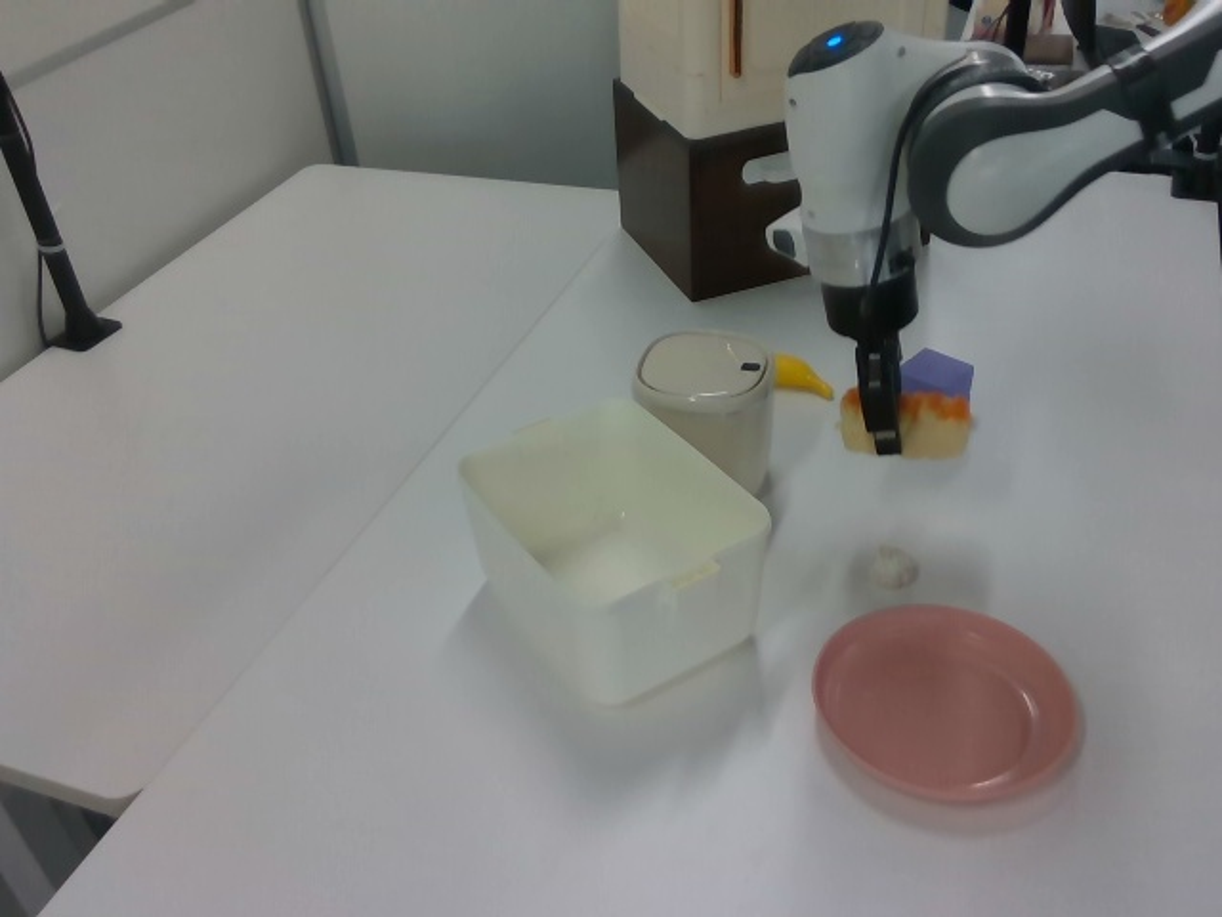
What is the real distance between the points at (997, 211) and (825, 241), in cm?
15.9
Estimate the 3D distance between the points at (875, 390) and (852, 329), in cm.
5.3
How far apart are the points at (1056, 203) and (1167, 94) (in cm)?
9.0
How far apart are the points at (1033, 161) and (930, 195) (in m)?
0.07
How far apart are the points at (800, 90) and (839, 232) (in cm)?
11.1
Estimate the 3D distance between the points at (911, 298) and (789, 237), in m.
0.11
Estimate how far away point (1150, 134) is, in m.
0.75
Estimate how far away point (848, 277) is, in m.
0.91
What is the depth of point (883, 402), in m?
0.95
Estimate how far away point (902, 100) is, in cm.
83.6
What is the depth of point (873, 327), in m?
0.94
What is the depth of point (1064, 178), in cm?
75.8
